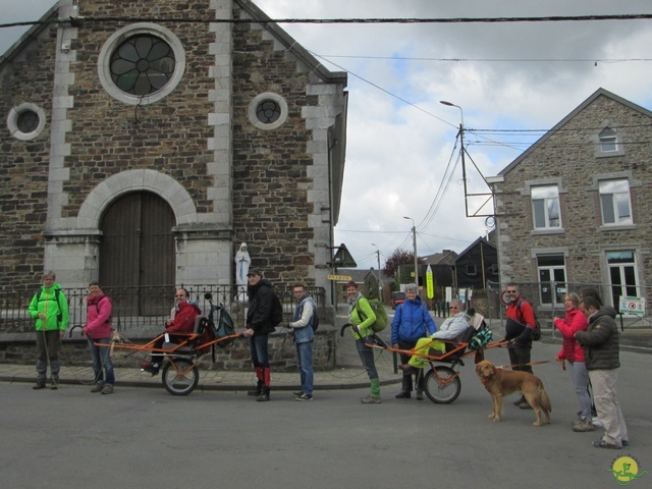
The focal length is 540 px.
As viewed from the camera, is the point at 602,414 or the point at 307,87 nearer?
the point at 602,414

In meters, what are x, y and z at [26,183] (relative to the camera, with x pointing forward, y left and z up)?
(13.03, 7.19, 1.46)

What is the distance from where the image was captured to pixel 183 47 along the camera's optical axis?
13.2m

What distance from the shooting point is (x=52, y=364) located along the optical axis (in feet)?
28.0

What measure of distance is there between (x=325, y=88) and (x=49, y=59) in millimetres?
6962

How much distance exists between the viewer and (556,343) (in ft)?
53.2

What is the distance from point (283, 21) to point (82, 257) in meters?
7.26

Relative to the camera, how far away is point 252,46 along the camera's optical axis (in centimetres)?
1369

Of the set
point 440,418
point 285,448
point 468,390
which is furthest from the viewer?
point 468,390

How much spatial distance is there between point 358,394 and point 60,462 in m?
4.77

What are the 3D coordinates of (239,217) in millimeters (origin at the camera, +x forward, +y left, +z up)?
(13008, 2067, 648)

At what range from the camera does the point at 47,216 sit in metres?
12.6

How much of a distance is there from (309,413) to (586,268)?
796 inches

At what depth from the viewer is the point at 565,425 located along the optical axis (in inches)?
245

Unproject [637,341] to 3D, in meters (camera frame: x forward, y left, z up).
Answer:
(15.98, -9.18, -2.87)

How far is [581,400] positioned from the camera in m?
6.04

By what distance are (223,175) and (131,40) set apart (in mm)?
4413

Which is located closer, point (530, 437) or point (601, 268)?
point (530, 437)

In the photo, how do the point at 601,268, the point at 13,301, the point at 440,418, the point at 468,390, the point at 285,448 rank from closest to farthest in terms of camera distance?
the point at 285,448
the point at 440,418
the point at 468,390
the point at 13,301
the point at 601,268

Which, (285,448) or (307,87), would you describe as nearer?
(285,448)

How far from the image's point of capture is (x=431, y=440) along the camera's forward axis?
5.52m

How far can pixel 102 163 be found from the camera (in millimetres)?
12789

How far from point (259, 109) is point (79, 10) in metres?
5.03
